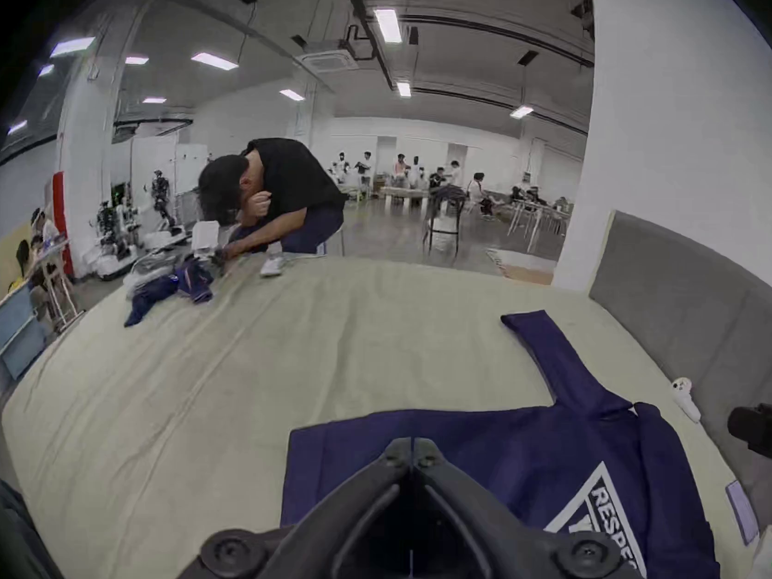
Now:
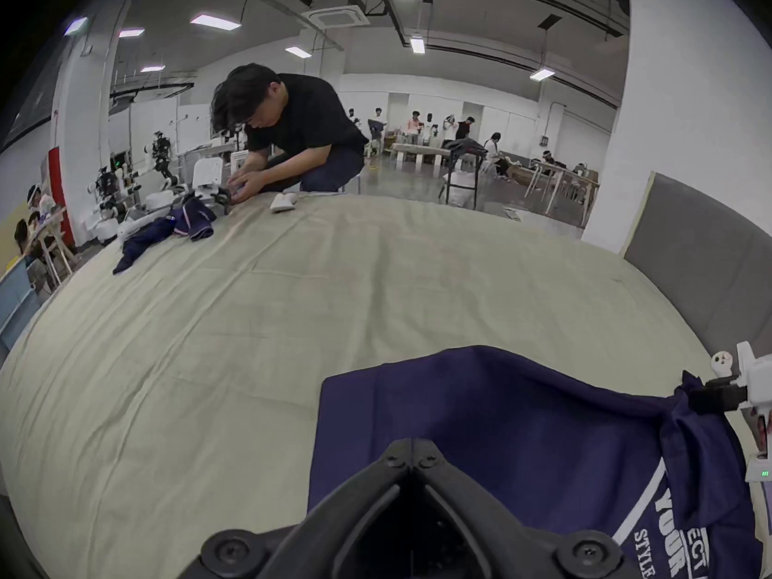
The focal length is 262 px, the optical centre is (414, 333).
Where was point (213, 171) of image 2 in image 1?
[210, 235]
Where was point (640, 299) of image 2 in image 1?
[595, 338]
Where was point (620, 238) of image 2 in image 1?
[585, 278]
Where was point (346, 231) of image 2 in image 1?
[323, 299]
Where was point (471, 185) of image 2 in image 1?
[452, 230]
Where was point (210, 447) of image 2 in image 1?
[220, 472]
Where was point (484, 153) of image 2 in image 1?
[466, 197]
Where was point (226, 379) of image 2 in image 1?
[230, 426]
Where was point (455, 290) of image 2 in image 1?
[406, 354]
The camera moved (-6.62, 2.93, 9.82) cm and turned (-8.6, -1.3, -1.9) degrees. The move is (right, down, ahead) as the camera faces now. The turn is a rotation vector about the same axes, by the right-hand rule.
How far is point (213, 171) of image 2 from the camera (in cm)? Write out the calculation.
Match in image 1: (210, 235)
Lens distortion: too large to triangulate
Depth by eye: about 53.4 cm
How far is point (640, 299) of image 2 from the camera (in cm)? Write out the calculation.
Match in image 1: (595, 338)
Lens distortion: too large to triangulate
Depth by eye: about 52.0 cm
